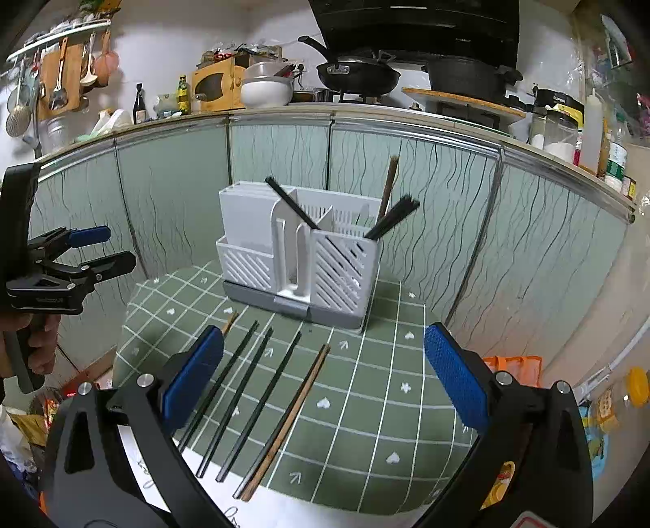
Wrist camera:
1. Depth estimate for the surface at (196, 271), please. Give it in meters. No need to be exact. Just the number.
0.47
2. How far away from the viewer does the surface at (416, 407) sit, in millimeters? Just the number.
260
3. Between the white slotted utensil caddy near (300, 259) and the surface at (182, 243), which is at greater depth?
surface at (182, 243)
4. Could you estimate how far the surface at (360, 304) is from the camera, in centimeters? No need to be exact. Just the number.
33
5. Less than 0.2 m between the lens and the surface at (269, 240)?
nope
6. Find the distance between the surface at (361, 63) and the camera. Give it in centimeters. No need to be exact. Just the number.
64
